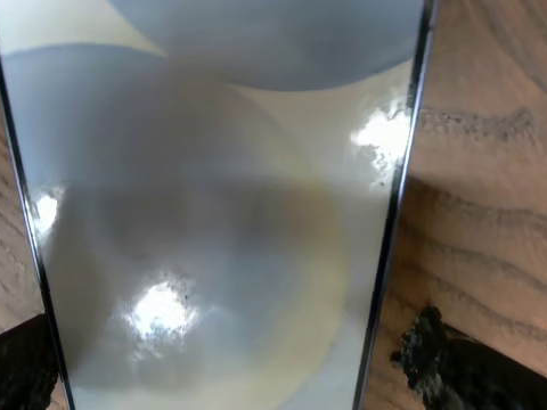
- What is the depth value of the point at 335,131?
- 3.0 in or so.
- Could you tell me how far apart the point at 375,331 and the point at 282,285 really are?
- Best guess: 1.1 in.
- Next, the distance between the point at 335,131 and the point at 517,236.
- Close to 2.0 in.
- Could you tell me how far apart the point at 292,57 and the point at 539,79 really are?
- Around 2.0 in.
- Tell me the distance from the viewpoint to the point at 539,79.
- Depth: 3.0 in.
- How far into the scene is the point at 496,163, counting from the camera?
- Close to 3.3 in.
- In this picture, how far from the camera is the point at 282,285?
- 3.5 in, roughly.
